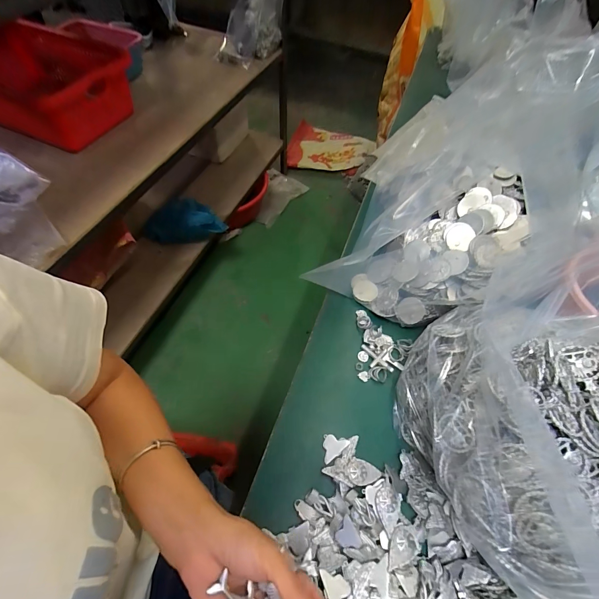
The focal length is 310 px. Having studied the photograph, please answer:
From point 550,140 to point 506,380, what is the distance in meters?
0.408

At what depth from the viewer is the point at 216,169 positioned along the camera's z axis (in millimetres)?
1393

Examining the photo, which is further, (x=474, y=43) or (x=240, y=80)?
(x=240, y=80)

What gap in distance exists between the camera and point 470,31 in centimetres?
81.3

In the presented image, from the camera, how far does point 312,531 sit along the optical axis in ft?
1.062

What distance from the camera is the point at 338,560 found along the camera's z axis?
313 millimetres

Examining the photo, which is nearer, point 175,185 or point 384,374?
point 384,374

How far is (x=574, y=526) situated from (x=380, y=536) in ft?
0.549

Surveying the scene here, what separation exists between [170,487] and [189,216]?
91.2cm

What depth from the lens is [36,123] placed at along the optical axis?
0.752 meters

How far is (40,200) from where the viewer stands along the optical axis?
69.9 cm

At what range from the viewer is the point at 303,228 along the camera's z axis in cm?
144.4

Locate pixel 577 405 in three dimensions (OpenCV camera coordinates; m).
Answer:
(0.242, 0.092, 0.272)

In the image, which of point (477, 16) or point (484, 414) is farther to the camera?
point (477, 16)

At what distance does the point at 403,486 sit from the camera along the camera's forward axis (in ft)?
1.141

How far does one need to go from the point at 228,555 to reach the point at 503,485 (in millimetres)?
236

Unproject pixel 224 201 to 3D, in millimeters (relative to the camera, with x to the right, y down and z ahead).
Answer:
(-316, -412, 1308)

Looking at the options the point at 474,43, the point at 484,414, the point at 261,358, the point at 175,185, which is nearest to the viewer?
the point at 484,414

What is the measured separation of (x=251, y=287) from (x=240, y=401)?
17.74 inches

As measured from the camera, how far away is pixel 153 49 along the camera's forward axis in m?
1.022

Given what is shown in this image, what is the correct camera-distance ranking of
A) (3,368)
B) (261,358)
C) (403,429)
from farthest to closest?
(261,358) → (403,429) → (3,368)

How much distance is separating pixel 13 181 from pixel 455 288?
0.976m

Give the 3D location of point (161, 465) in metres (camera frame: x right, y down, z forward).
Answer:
(-0.128, 0.154, 0.289)
